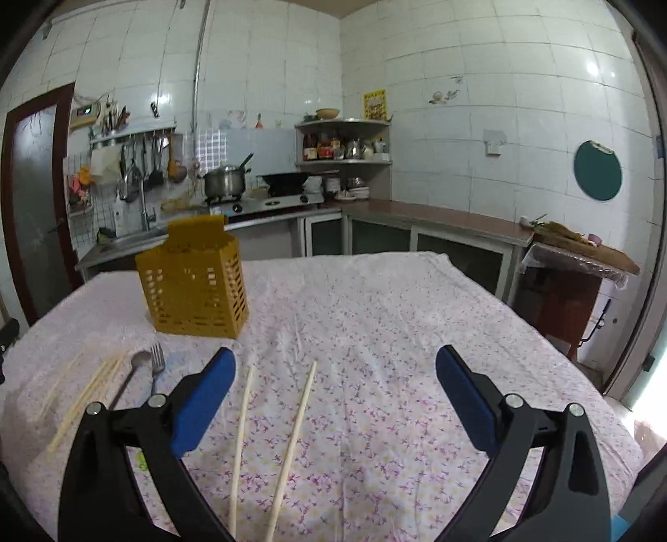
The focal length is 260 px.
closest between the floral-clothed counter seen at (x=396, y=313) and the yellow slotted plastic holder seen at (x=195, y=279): yellow slotted plastic holder
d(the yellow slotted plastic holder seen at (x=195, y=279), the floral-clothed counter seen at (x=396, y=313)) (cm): 29.4
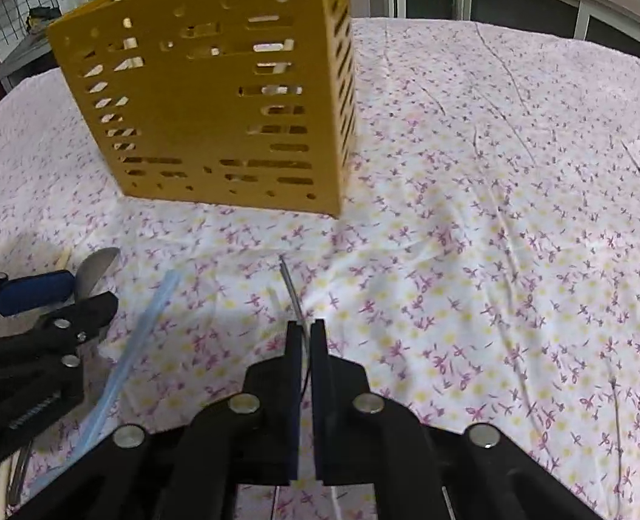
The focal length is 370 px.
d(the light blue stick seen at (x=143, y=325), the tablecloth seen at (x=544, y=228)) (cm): 22.0
